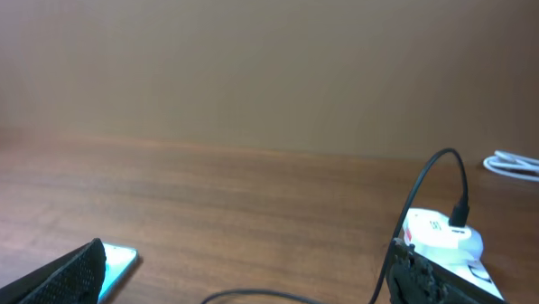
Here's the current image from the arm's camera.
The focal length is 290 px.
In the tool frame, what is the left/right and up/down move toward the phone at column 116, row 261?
15.6 centimeters left; 19.3 centimeters down.
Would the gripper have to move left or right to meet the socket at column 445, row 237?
Right.
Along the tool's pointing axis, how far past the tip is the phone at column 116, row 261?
Roughly 18.7 centimeters.
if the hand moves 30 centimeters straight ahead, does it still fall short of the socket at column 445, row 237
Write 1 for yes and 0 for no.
0
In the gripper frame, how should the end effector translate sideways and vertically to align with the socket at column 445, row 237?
21.0 centimeters right; 14.1 centimeters down.
